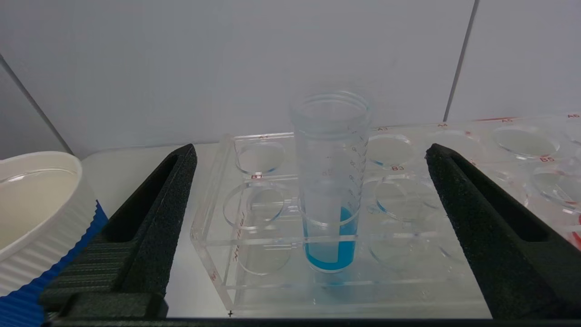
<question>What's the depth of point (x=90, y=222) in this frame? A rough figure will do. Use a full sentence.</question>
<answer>The depth of point (x=90, y=222) is 16 centimetres.</answer>
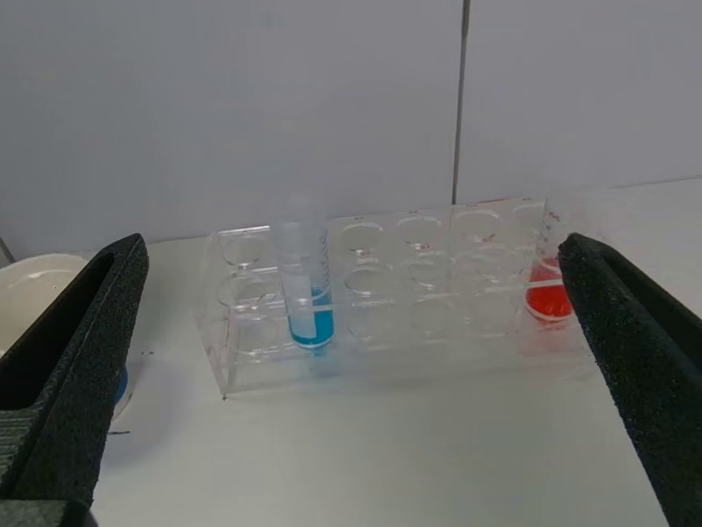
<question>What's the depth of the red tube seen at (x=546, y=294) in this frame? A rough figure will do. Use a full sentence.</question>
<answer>The depth of the red tube seen at (x=546, y=294) is 32 centimetres.</answer>
